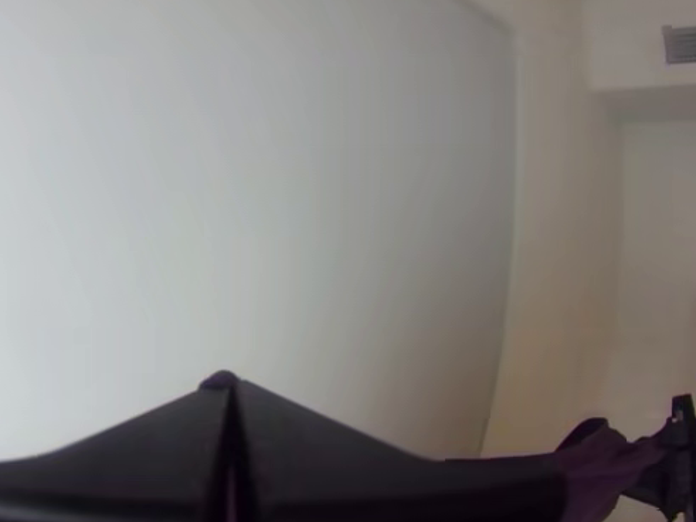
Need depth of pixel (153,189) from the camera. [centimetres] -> 59.6
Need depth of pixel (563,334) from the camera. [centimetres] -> 137.2
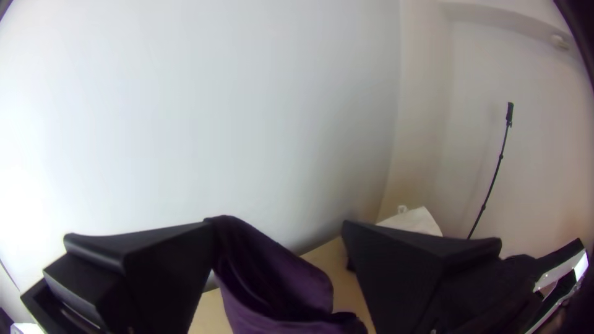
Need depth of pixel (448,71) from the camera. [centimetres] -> 114.9
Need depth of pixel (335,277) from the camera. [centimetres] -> 56.4
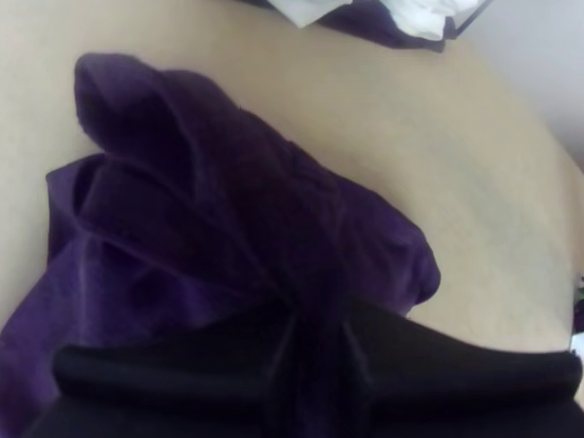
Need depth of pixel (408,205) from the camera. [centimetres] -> 26.7
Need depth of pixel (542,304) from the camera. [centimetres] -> 29.1
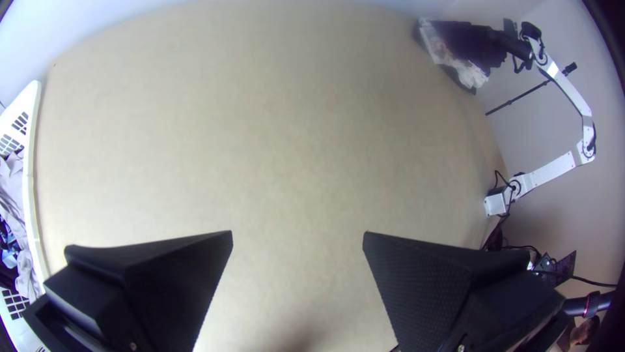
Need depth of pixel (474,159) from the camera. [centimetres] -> 47.4
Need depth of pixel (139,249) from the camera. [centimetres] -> 5.4
